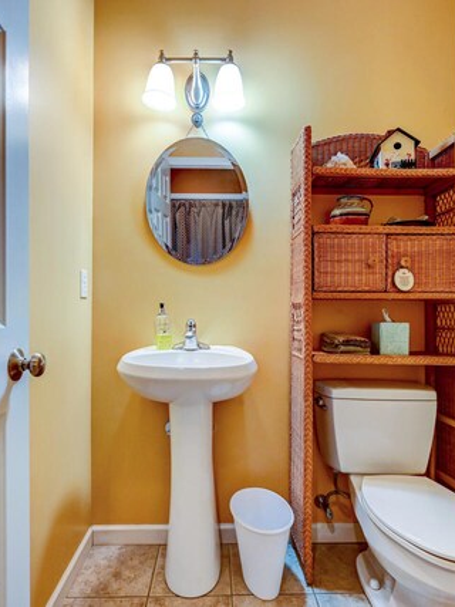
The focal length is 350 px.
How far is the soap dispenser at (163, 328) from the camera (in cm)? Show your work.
Endpoints: (164, 303), (163, 349)
Physical span ~ 20.5 cm
Apparent span = sqrt((164 - 163)**2 + (349 - 303)**2) = 46 px
Depth = focal length * physical span / apparent span = 350 * 20.5 / 46 = 156.0 cm
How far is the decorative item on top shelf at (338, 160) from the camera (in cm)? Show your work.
Endpoints: (324, 164), (356, 166)
Physical span ~ 13.2 cm
Apparent span = sqrt((356 - 324)**2 + (166 - 164)**2) = 32 px
Depth = focal length * physical span / apparent span = 350 * 13.2 / 32 = 144.4 cm
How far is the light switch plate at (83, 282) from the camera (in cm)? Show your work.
Endpoints: (84, 268), (84, 300)
Physical span ~ 13.0 cm
Apparent span = 300 - 268 = 32 px
Depth = focal length * physical span / apparent span = 350 * 13.0 / 32 = 142.2 cm
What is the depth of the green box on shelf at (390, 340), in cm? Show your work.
Endpoints: (372, 338), (410, 338)
Physical span ~ 15.3 cm
Apparent span = 410 - 372 = 38 px
Depth = focal length * physical span / apparent span = 350 * 15.3 / 38 = 140.9 cm
